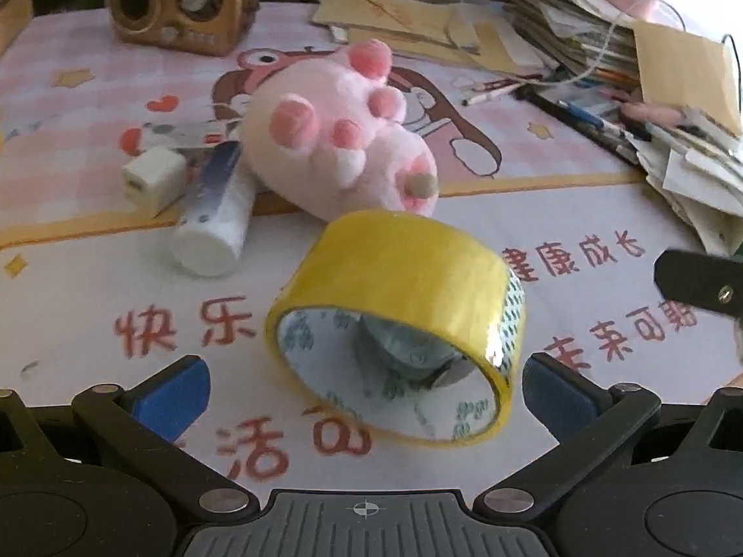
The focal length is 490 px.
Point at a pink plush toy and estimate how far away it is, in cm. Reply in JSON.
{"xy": [335, 150], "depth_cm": 21.3}
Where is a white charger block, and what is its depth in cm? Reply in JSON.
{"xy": [156, 178], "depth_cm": 23.2}
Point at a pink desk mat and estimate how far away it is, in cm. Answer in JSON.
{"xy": [62, 313], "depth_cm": 19.2}
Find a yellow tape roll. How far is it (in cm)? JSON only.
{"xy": [398, 313], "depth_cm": 13.4}
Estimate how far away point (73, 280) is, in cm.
20.6
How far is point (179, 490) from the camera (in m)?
0.061
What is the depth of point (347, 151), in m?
0.214
